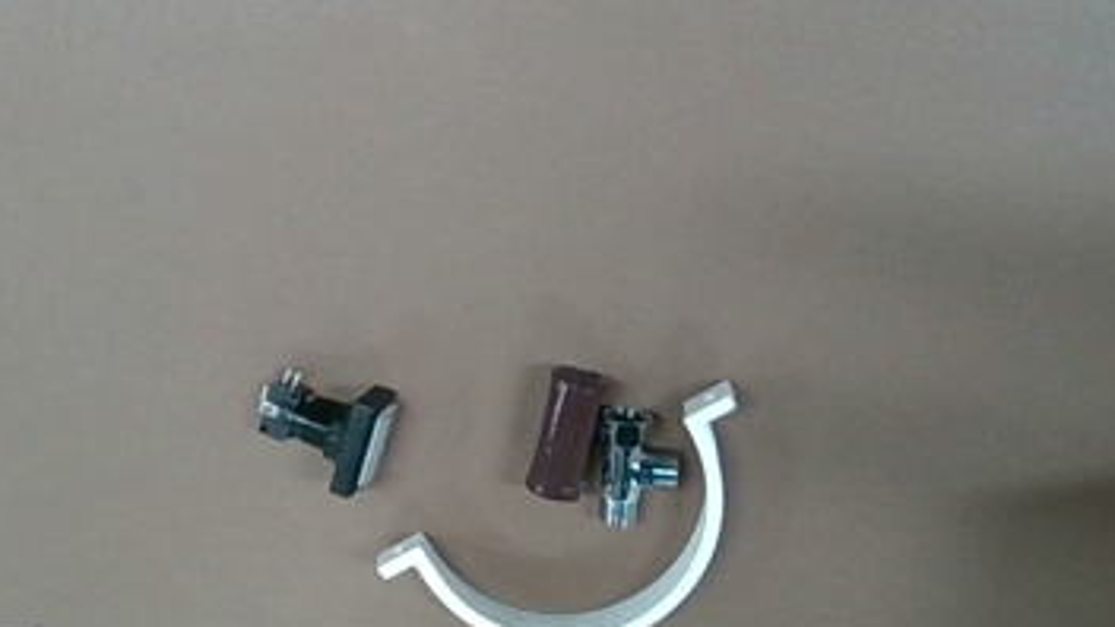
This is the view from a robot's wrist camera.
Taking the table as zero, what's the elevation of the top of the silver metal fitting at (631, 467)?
It reaches 2.1cm.

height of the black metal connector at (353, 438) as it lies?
It stands 2.9cm high.

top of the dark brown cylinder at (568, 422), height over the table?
Its top is 2.4cm up.

